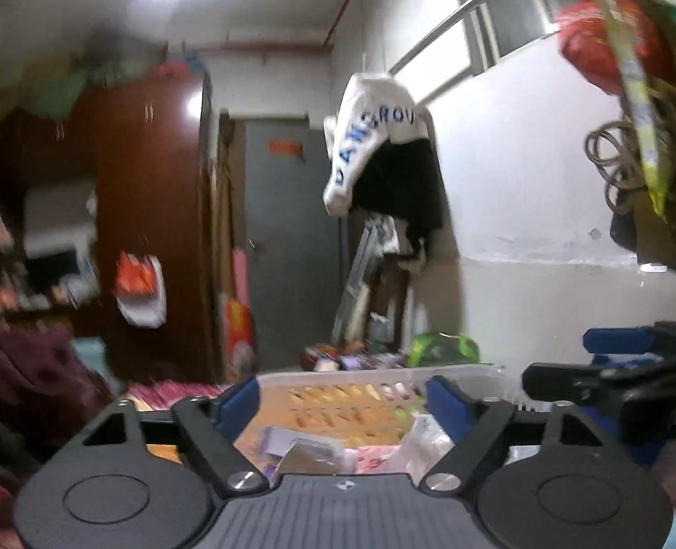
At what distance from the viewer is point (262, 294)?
2570 millimetres

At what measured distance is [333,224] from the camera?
270.7 cm

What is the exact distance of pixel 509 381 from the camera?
310mm

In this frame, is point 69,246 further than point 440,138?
Yes

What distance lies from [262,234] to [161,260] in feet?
2.651

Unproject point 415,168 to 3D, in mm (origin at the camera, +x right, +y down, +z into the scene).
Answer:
(305, -428, 1266)

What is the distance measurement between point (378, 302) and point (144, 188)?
171.7cm

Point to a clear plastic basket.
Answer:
(387,372)

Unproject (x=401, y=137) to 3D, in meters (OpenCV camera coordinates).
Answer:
(0.258, -0.565, 1.282)

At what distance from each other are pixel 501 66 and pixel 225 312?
2.235m

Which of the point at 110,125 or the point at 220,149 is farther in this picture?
the point at 220,149

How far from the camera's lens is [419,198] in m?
1.251

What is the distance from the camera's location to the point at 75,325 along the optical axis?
6.177 feet

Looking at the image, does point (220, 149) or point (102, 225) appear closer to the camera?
point (102, 225)

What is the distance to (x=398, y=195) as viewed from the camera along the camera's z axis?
4.010 ft

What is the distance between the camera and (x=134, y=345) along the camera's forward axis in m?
1.993

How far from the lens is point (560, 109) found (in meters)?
0.683

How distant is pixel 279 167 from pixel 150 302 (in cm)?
139.5
